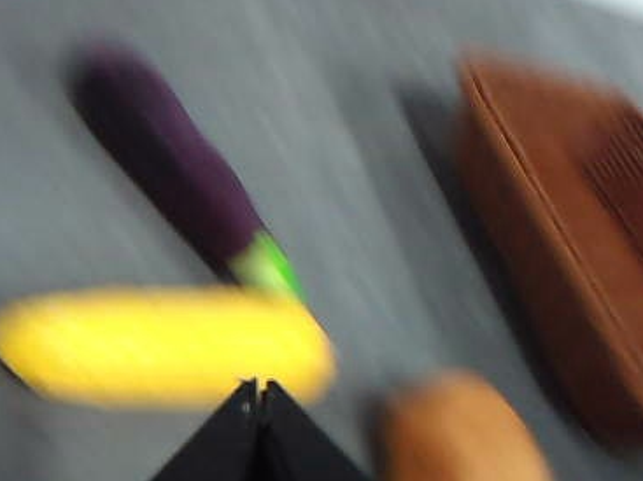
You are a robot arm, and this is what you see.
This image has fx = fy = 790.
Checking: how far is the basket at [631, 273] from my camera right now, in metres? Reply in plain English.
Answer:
From the lens, the basket at [631, 273] is about 0.564 metres away.
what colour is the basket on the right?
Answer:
reddish brown
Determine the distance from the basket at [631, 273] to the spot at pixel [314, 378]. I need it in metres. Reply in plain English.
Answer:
The direct distance between the basket at [631, 273] and the spot at pixel [314, 378] works out to 0.323 metres.
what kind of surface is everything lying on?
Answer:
a flat grey surface
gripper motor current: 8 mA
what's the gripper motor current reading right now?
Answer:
8 mA
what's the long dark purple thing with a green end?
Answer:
it looks like an eggplant.
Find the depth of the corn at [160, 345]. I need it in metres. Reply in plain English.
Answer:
The depth at the corn at [160, 345] is 0.288 metres.
